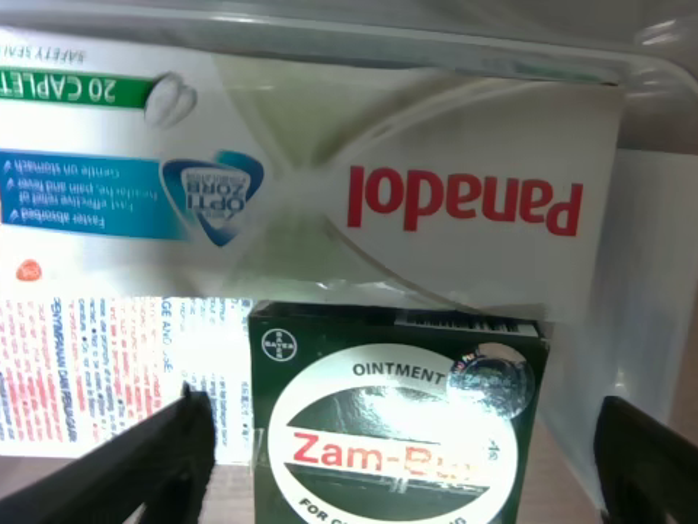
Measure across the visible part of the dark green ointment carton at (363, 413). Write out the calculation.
True size ≈ 6.3 cm
Edges: (255, 413), (534, 413)
Size in pixels = 534 - 255 = 279 px
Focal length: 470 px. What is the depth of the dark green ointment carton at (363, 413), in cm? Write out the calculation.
Distance = focal length · true size / size in pixels = 470 · 6.3 / 279 = 10.6 cm
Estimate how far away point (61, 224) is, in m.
0.089
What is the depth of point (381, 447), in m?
0.108
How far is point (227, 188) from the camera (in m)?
0.090
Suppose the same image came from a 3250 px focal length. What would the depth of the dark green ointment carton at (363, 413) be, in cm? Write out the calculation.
Distance = focal length · true size / size in pixels = 3250 · 6.3 / 279 = 73.4 cm
